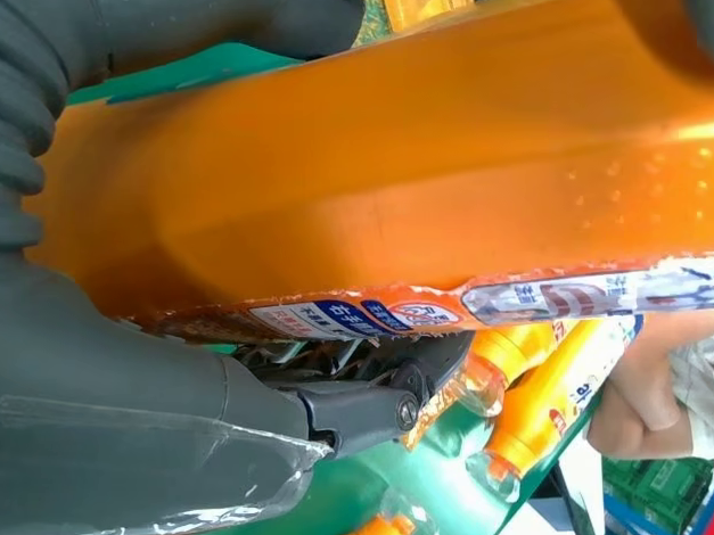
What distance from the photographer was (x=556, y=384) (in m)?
0.565

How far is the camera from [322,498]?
43.0 centimetres

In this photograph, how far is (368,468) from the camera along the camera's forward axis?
1.507ft

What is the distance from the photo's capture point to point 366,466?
457 millimetres

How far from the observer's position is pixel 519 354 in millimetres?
450

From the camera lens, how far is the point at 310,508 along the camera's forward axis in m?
0.423

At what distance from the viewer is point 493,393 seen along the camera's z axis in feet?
1.453

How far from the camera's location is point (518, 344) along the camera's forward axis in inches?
17.67

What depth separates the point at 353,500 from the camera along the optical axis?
0.458 m
